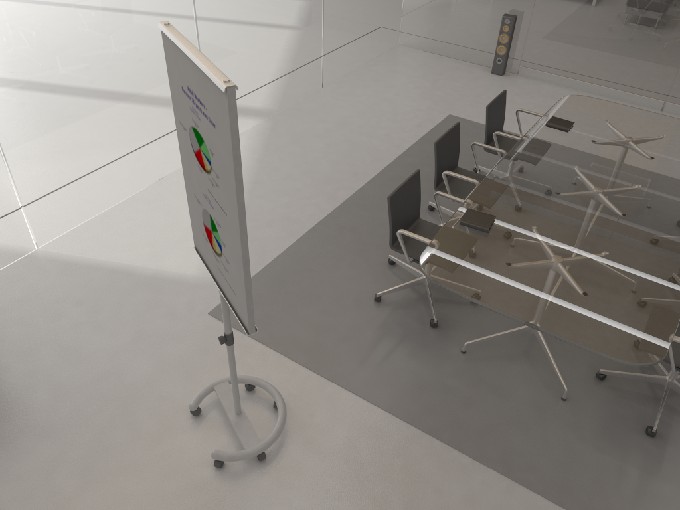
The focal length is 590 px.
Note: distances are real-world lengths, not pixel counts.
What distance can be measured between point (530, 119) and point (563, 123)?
1867 mm

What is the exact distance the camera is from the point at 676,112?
21.8 feet

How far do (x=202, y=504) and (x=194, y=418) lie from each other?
52 centimetres

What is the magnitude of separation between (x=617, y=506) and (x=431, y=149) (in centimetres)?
369

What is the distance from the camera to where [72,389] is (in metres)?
3.43

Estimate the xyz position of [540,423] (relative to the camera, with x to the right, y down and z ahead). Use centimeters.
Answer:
(114, 96, 334)

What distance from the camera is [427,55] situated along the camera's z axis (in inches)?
309

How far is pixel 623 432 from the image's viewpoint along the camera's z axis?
331cm

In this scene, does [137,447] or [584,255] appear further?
[584,255]

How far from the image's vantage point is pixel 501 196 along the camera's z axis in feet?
12.7

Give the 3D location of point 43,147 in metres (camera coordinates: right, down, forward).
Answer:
(-2.09, -0.76, 4.15)

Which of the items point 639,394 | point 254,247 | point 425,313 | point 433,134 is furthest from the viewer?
point 433,134

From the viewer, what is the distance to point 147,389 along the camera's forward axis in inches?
136

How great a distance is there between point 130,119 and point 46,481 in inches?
111

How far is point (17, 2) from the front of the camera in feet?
11.9

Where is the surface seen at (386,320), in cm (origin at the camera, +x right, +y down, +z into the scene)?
(31, 44, 394)

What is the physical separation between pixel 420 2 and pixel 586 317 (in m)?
5.88

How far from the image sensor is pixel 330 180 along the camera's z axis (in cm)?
532

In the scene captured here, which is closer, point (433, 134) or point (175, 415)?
point (175, 415)

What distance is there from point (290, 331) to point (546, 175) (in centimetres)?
206

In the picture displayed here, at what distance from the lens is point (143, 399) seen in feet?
11.1

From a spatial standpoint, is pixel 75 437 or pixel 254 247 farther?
pixel 254 247

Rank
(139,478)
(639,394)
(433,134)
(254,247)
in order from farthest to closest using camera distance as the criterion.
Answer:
1. (433,134)
2. (254,247)
3. (639,394)
4. (139,478)
